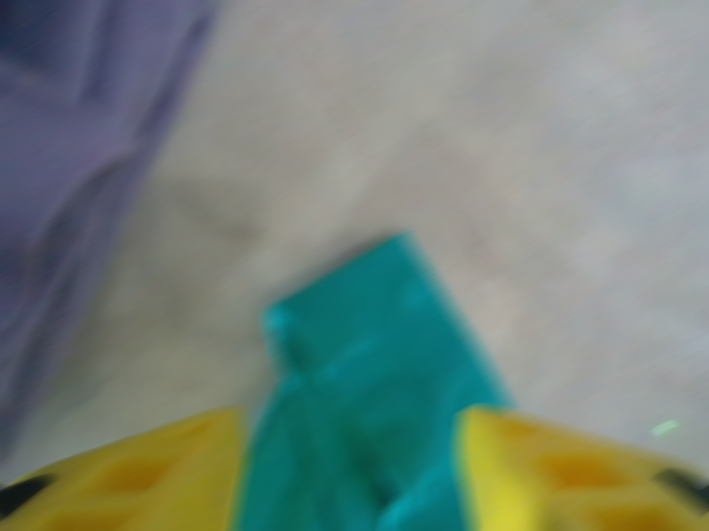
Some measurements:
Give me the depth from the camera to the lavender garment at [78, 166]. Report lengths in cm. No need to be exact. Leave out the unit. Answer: 6
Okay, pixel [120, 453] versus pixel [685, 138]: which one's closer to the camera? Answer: pixel [120, 453]
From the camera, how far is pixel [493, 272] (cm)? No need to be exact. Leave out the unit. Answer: 13
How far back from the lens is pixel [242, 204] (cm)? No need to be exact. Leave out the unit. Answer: 10
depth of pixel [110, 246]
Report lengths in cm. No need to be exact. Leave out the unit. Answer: 9
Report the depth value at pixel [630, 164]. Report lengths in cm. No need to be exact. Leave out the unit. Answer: 14
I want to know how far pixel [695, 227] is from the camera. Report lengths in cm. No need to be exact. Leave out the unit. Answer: 16
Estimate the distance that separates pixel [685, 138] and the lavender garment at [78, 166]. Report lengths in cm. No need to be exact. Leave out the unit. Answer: 18
